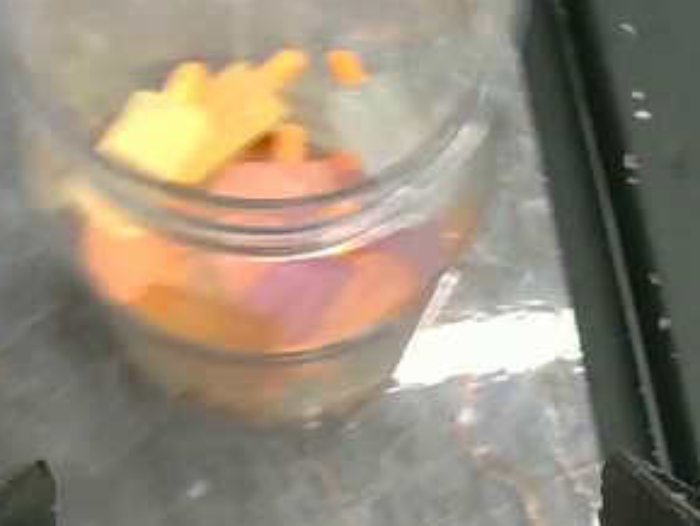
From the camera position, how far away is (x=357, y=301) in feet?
0.559

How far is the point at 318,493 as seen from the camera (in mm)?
220

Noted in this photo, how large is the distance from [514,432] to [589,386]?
2.4cm

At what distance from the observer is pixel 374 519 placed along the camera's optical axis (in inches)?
8.63

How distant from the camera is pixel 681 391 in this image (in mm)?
237

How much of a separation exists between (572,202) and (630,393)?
2.08 inches

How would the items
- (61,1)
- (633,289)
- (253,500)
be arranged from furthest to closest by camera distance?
(633,289) > (253,500) > (61,1)

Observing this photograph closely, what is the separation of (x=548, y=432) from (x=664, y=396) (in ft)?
0.107

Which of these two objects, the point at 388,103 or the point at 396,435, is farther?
the point at 396,435

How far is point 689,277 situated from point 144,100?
14.5cm

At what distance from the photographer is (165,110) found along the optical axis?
0.184m

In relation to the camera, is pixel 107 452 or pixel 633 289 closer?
pixel 107 452

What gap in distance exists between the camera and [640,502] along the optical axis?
0.426ft

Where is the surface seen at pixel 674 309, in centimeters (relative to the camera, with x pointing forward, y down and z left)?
(24.3, 1.2, -8.3)

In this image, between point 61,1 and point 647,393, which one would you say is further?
point 647,393

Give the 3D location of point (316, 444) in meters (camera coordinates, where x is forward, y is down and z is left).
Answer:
(0.224, 0.043, 0.008)

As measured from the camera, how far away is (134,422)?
0.730 feet

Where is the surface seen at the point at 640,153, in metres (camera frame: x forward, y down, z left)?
(0.257, -0.028, -0.077)

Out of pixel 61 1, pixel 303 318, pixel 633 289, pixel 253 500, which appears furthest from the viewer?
pixel 633 289

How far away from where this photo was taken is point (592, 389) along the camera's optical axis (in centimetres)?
23.6

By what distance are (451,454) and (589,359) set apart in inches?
1.72

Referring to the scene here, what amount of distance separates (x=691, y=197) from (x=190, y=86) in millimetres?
139

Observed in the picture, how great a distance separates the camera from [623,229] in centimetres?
25.2
